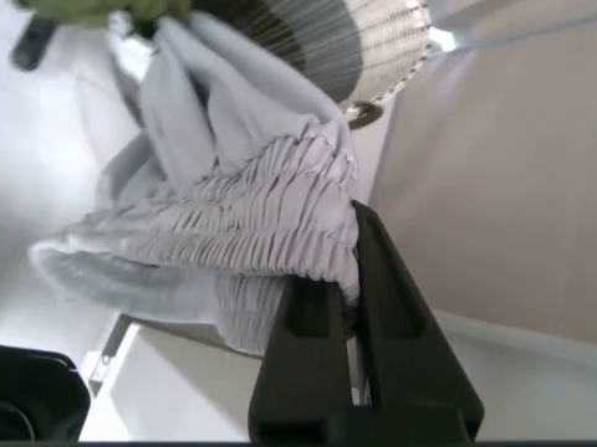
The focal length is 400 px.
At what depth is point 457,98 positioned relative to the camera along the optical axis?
45.26 inches

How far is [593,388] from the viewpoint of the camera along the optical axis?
69.9 centimetres

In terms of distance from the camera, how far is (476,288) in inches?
35.92

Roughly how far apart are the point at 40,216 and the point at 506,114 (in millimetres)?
1090

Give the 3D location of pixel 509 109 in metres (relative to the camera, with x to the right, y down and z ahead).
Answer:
(0.546, -0.295, 1.023)

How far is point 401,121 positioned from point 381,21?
1.836 feet

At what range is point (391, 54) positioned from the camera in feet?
2.43

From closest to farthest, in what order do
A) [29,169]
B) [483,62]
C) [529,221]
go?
[29,169] → [529,221] → [483,62]

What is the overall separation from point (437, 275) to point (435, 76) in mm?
632

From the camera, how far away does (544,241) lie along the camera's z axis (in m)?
0.85

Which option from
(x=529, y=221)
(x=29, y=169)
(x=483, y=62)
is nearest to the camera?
(x=29, y=169)

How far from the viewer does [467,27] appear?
1.27m

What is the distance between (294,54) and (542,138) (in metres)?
0.62

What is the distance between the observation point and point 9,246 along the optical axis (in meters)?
0.72

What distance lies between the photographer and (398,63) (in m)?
0.72

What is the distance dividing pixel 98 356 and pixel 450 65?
121.6cm

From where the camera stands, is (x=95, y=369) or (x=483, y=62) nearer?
(x=95, y=369)

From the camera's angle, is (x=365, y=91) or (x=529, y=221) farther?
(x=529, y=221)

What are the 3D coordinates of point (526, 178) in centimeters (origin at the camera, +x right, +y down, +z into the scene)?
(53.6, -10.7, 92.8)

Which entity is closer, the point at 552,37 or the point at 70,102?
the point at 70,102

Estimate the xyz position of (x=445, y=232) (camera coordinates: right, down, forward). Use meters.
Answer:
(0.378, 0.024, 1.022)

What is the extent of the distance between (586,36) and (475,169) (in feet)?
1.33

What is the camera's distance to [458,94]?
3.772 ft
